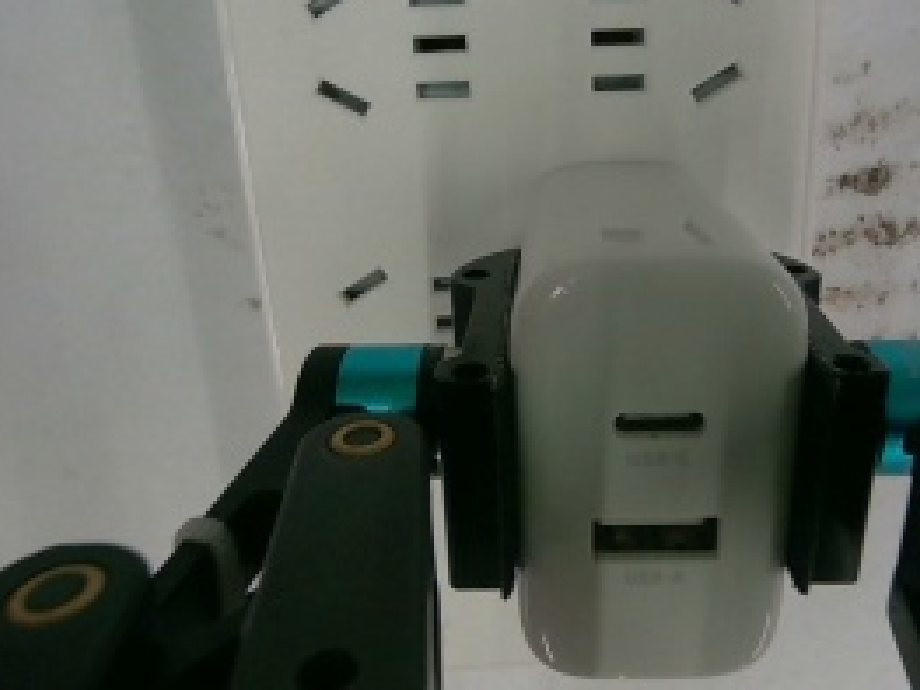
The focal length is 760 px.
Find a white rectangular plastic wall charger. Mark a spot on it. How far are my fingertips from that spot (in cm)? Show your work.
Where the fingertips would meet: pixel (607, 327), depth ≈ 11.2 cm
White rectangular plastic wall charger: pixel (659, 313), depth ≈ 7.5 cm
Ahead = object depth - fingertip depth = 7.5 - 11.2 = -3.7 cm
Right of the fingertips ≈ 0.2 cm
Down from the fingertips ≈ -0.4 cm
Total distance = √(ahead² + right² + down²) = √((-3.7)² + 0.2² + (-0.4)²) = 3.7 cm
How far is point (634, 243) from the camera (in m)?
0.075
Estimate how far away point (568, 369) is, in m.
0.076
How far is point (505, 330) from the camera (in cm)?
8.3
